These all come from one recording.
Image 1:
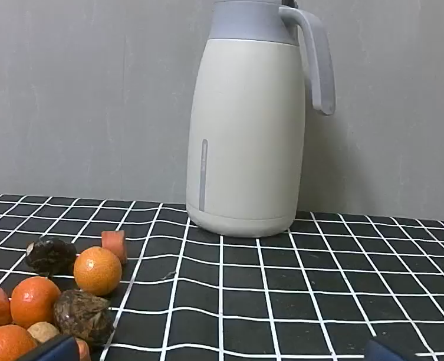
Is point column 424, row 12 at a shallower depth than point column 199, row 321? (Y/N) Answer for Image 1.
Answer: N
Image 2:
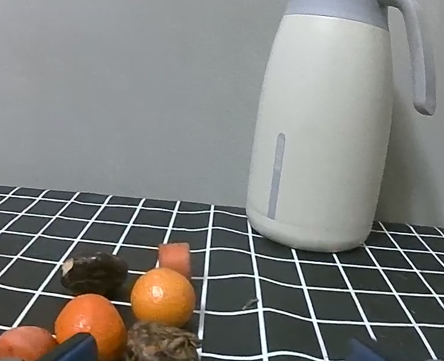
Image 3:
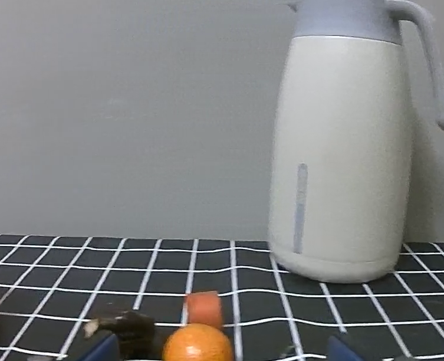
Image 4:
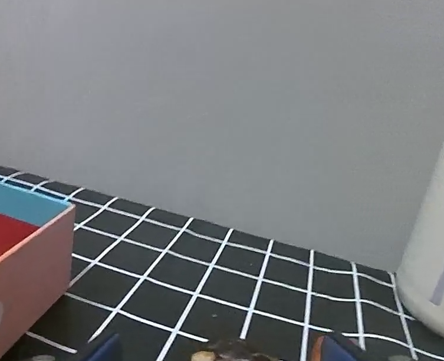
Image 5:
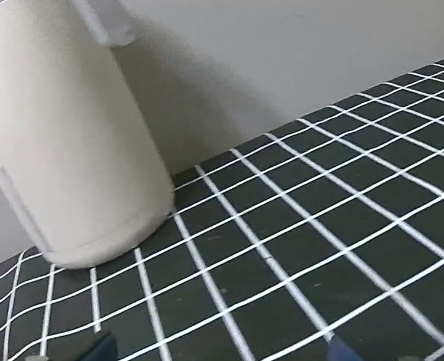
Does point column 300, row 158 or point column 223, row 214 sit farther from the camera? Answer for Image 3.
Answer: point column 223, row 214
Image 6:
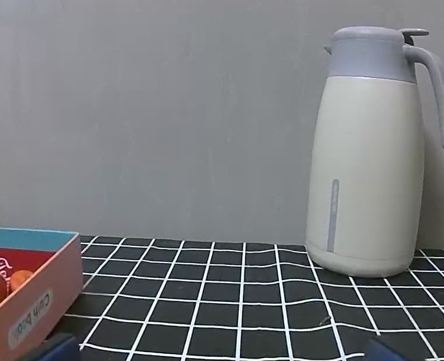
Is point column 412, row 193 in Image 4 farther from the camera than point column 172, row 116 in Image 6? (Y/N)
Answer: N
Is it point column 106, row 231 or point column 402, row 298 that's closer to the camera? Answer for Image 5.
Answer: point column 402, row 298
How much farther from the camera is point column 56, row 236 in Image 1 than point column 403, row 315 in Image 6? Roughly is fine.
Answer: 3 inches
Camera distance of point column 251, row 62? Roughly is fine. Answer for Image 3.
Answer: 18 inches
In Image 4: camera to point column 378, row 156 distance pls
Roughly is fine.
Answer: 15 inches
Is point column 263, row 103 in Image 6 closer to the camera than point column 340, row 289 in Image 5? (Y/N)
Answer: N
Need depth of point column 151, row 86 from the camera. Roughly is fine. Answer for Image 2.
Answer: 19 inches
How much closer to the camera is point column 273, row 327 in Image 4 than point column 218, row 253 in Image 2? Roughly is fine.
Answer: 4 inches
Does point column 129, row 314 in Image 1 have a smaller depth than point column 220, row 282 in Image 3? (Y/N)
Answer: Y
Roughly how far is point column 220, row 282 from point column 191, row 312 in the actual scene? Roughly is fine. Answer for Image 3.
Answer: 4 inches
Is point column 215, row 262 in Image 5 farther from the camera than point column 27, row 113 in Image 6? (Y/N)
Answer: N
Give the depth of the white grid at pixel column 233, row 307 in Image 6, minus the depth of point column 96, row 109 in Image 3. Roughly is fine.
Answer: -4 inches
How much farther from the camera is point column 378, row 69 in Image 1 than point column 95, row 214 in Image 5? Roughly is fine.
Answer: 9 inches
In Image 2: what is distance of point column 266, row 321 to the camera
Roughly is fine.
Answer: 11 inches
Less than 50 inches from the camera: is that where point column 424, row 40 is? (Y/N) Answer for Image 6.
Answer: Y
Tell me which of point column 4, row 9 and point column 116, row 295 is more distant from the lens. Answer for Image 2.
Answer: point column 4, row 9
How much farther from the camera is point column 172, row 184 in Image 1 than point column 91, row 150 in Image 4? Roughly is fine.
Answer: 5 inches
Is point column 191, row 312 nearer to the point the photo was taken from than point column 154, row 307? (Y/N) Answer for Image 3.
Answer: Y
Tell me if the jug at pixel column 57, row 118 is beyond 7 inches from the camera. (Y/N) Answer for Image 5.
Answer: Y
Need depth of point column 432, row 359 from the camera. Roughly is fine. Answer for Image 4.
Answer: 10 inches
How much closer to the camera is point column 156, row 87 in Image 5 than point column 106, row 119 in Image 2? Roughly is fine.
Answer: 3 inches
